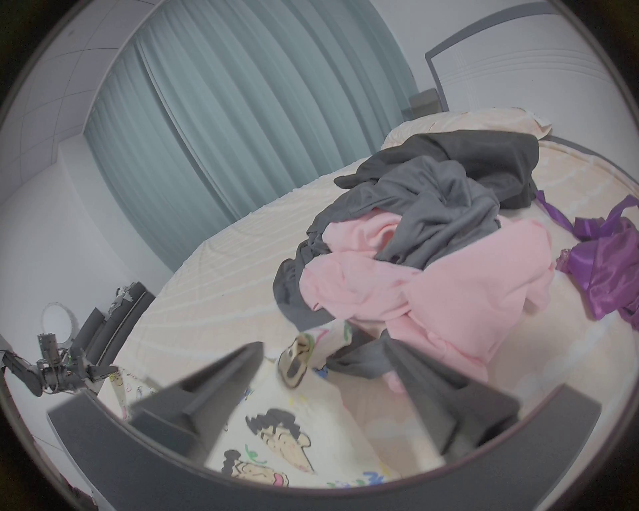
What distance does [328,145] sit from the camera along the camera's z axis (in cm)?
110.5

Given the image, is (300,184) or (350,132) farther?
(300,184)

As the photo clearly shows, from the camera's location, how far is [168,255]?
5.760ft

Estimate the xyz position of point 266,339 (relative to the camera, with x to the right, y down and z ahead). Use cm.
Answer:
(-7.0, 11.2, 21.1)

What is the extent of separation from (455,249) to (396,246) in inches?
1.75

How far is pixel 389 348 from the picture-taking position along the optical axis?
0.091 meters

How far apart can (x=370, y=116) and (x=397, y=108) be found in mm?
228

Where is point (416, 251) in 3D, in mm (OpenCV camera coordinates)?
(75, -3, 121)

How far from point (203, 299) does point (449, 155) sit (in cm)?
59.0

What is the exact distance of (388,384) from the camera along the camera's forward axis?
0.348ft

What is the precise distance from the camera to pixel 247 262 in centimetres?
44.6

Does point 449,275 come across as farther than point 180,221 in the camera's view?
No

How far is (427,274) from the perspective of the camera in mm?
102

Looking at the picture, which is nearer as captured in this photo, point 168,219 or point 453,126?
point 453,126

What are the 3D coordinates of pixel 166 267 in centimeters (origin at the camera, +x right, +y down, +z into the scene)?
(-212.0, 16.8, 190.8)

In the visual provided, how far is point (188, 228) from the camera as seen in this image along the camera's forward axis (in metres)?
1.521

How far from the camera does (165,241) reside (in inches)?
64.36

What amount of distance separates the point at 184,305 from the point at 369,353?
572 mm

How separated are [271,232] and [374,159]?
385 millimetres

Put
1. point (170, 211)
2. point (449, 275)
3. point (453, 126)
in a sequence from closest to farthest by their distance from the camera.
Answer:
point (449, 275) < point (453, 126) < point (170, 211)

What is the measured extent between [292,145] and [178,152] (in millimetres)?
1026

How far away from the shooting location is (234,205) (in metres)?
1.385

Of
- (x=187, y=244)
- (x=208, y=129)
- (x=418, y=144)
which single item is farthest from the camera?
(x=187, y=244)
